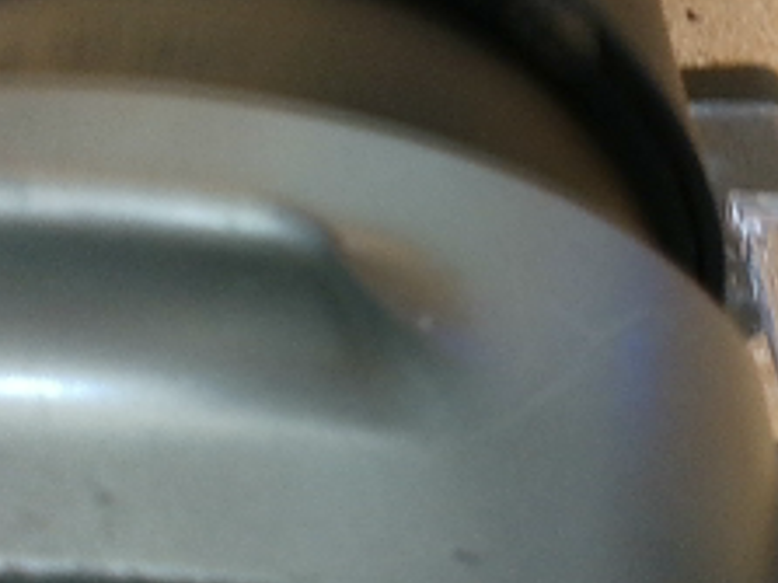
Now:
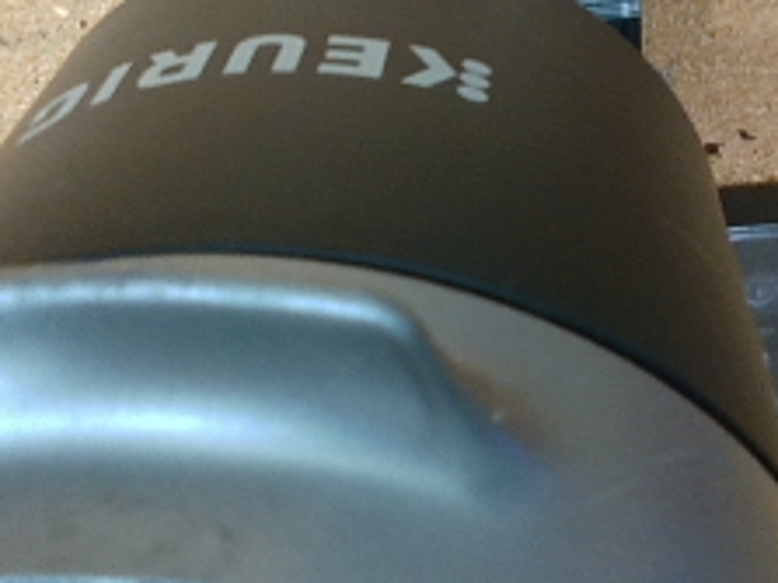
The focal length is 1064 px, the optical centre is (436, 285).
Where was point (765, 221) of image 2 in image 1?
[706, 99]
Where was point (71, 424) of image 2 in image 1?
moved
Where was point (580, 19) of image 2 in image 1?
out of view
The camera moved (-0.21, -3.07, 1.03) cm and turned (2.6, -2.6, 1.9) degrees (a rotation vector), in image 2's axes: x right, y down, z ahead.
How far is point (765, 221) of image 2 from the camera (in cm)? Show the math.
In image 1: (706, 99)
Lens distortion: small
Corrected for the turn = (706, 99) rotated by (-2.6, 2.6, -1.9) degrees = (750, 137)
Shift in y = 137 - 221 = -84 px
Pixels from centre = 137 - 285 = -148 px
Depth = (focal length * move down - pixels from centre * move ahead) / shift = (1064 * (-3.07) - (-148) * 1.03) / (-84) = (-3266.48 - (-152.44)) / (-84) = -3114.04 / (-84) = 37.1 cm
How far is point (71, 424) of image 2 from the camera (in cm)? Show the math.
In image 1: it moved, so can't triangulate
Depth: about 7.3 cm
